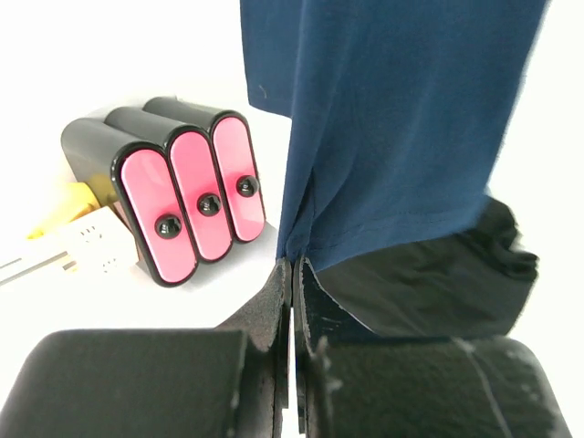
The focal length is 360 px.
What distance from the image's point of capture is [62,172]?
510 millimetres

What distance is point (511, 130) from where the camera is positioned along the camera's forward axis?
25.2cm

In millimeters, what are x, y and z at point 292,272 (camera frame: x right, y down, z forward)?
(-2, 18, 126)

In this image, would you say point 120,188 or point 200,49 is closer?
point 120,188

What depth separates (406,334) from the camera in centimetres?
39.1

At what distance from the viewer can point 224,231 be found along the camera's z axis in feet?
1.61

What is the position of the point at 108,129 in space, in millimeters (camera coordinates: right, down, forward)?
(-228, -110, 429)

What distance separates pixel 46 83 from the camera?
44.6 cm

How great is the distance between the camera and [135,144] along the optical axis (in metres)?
0.38

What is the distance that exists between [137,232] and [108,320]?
0.14m

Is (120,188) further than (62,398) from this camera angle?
Yes

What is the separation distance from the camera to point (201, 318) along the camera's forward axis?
46.3 centimetres

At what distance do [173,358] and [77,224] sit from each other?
445 mm

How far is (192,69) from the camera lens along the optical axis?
50.8cm

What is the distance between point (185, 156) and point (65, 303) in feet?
0.87

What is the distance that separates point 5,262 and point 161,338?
0.61 m

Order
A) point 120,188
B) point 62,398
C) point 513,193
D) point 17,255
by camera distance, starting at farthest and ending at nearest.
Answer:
point 17,255
point 120,188
point 513,193
point 62,398
